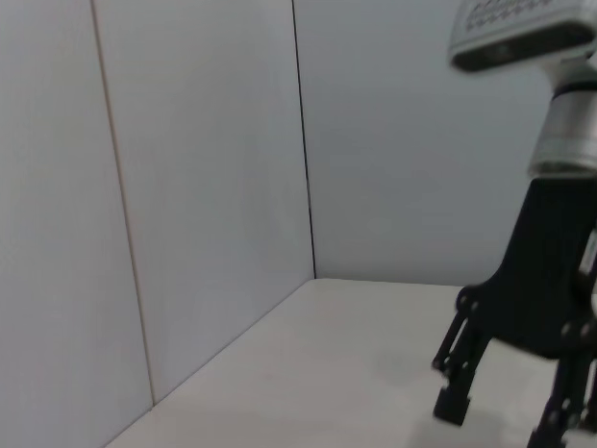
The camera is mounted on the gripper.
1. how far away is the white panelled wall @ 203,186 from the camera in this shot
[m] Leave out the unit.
0.604
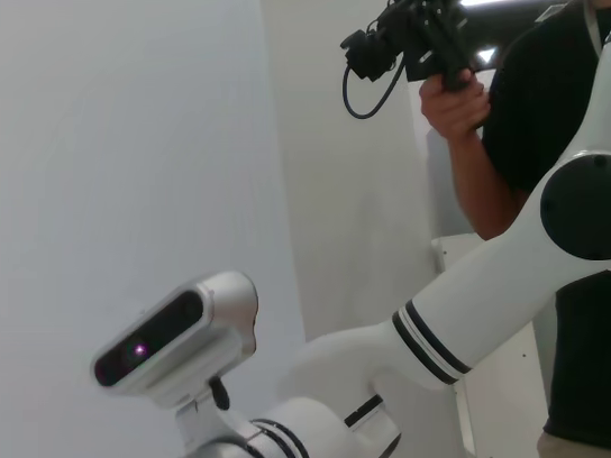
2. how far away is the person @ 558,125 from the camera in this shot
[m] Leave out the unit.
0.946
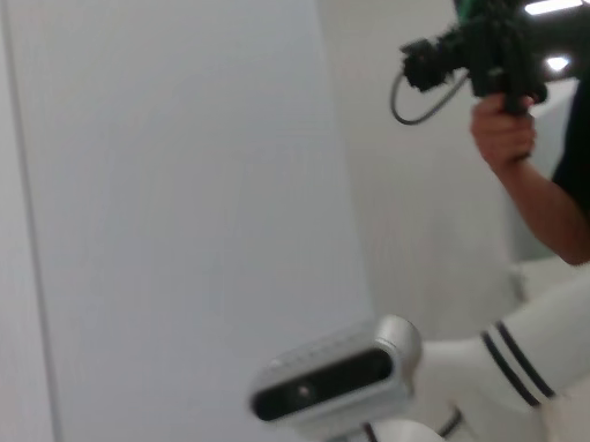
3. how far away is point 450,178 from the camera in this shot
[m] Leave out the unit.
1.838
